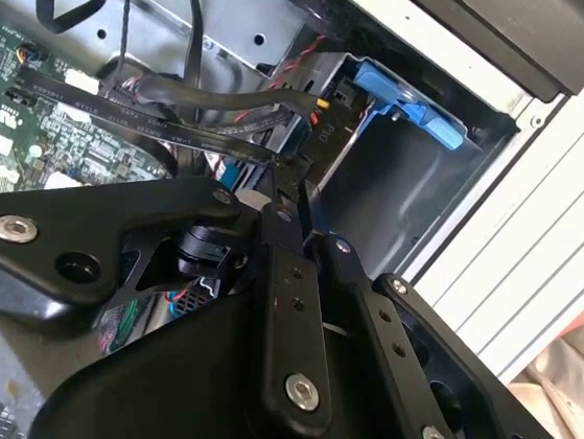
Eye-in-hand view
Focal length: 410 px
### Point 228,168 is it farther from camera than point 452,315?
No.

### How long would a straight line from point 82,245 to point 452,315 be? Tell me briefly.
approx 38.5 cm

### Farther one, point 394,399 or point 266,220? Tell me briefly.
Point 266,220 lies farther out.

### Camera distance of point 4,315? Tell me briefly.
It's about 6.3 cm away.

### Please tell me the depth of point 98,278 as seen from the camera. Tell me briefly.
Depth: 6.7 cm.

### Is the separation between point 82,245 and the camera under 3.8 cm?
No.

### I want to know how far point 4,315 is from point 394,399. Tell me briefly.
6.5 cm or so.

